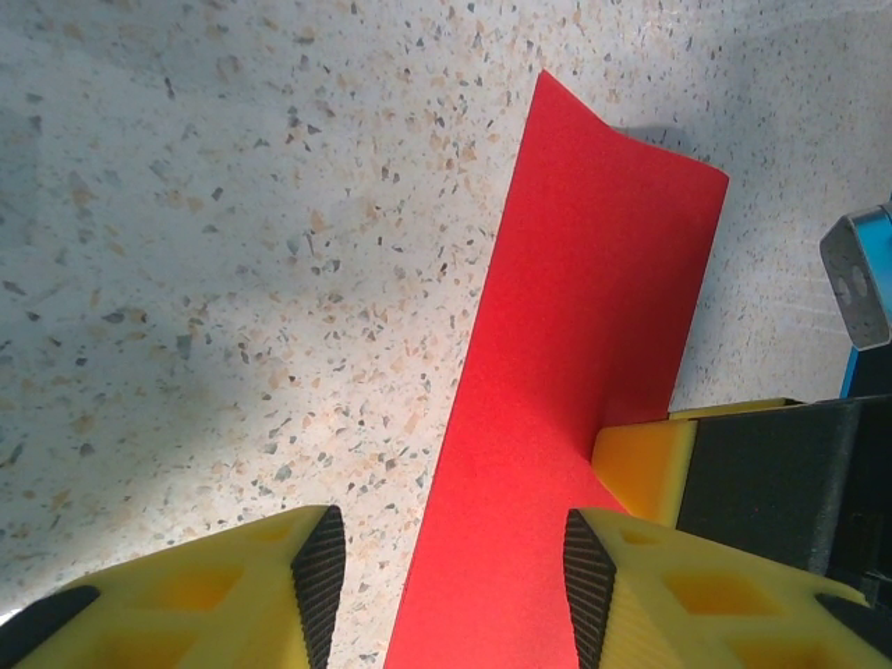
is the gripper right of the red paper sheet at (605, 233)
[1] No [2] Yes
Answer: 1
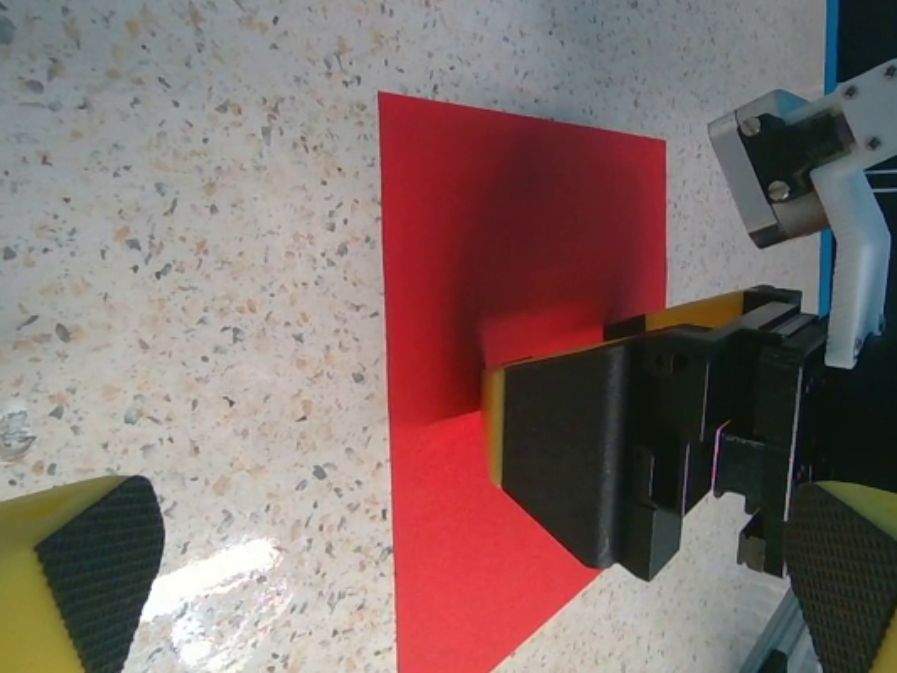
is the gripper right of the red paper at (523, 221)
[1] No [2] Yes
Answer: 1
